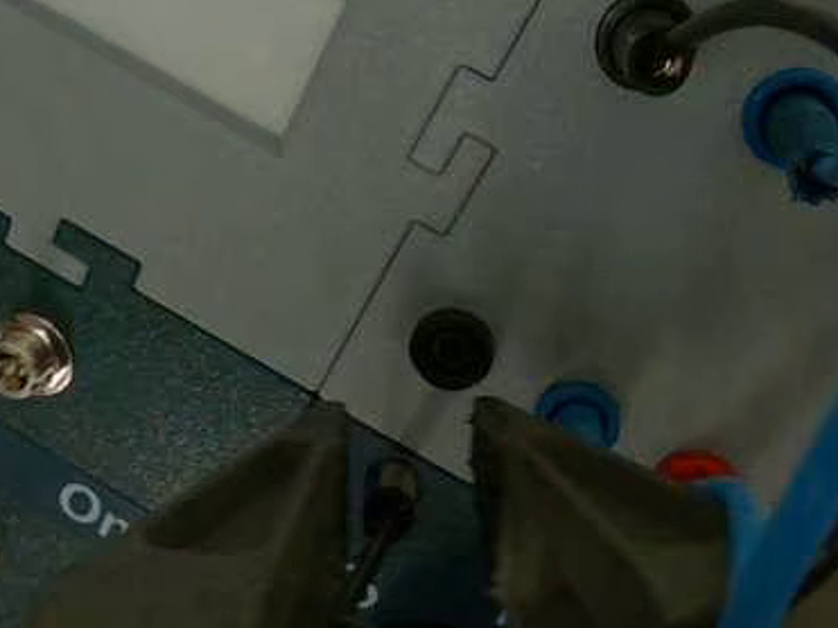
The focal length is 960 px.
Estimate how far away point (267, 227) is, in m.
0.158
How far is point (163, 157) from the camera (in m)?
0.158
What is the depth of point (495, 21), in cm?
13.7
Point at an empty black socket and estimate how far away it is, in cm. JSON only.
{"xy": [450, 346], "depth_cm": 15.6}
